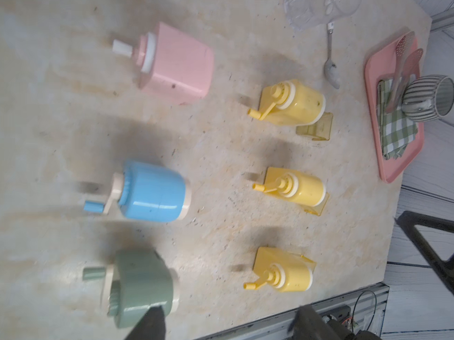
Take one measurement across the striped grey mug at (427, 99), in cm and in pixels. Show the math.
Real span ≈ 9.8 cm
Opposite edges: (423, 76), (432, 120)
Span in the image = √((432 − 423)² + (120 − 76)²) = 45 px
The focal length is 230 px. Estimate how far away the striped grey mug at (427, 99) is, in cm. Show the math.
Depth = focal length × real span ÷ span in the image = 230 × 9.8 ÷ 45 = 50.1 cm
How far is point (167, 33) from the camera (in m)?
0.231
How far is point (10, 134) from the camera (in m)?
0.237
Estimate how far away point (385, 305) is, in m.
0.695
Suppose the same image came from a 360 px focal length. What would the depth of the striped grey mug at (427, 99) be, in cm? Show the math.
Depth = focal length × real span ÷ span in the image = 360 × 9.8 ÷ 45 = 78.4 cm
